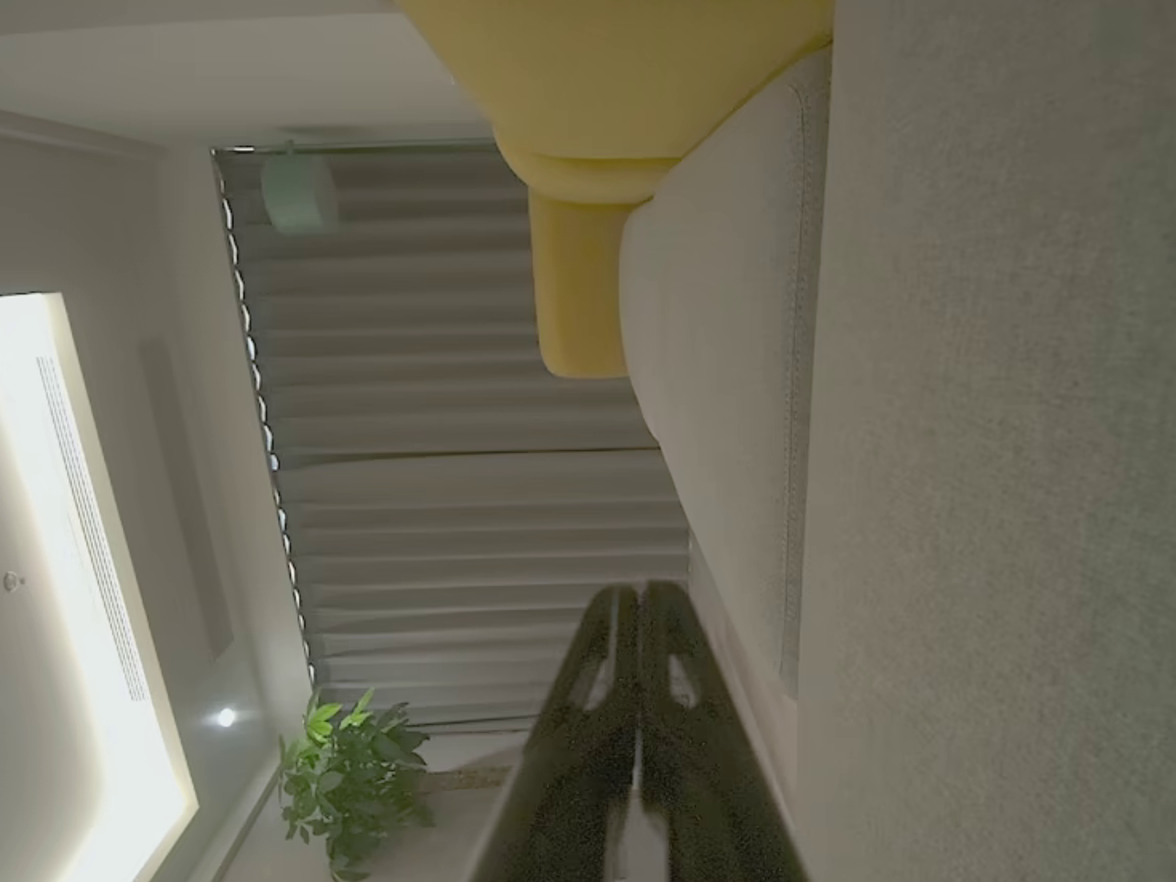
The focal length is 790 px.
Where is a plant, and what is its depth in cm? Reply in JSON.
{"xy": [349, 759], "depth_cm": 351.9}
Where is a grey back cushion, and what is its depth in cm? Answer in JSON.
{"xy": [727, 231], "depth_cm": 73.9}
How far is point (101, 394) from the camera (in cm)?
302.9
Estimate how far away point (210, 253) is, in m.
3.50
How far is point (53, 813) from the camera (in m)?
2.60
